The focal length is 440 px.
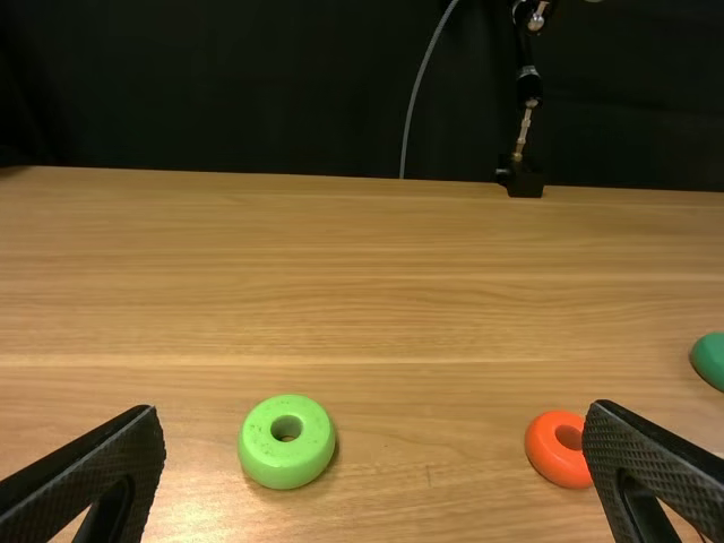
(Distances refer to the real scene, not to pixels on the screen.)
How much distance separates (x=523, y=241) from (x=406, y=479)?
0.322 meters

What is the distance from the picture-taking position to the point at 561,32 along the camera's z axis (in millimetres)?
623

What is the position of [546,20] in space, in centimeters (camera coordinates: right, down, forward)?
(19.8, -27.2, 48.0)

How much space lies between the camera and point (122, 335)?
1.034ft

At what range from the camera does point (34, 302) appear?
1.109 feet

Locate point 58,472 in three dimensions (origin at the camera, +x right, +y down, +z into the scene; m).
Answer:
(-0.044, 0.029, 0.062)

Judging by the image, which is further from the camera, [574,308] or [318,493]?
[574,308]

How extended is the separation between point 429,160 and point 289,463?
1.871ft

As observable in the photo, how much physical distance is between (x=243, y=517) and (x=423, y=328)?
0.185 metres

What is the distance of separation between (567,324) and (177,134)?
1.932ft

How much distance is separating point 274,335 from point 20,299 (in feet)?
0.665

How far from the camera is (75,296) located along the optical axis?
347 millimetres

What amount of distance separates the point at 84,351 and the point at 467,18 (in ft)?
1.959

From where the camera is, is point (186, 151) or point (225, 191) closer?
point (225, 191)

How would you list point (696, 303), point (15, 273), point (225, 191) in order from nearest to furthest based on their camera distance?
point (15, 273) < point (696, 303) < point (225, 191)

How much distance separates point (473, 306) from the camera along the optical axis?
0.377m

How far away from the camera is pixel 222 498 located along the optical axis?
0.221m

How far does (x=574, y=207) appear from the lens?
0.576m

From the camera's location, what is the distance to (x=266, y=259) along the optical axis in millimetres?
414

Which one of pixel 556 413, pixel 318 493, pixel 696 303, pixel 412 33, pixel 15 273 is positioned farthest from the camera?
pixel 412 33

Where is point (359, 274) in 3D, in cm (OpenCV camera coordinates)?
(-0.6, 0.4, 40.5)

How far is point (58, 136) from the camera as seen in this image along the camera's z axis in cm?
64.4

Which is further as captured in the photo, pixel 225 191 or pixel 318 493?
pixel 225 191
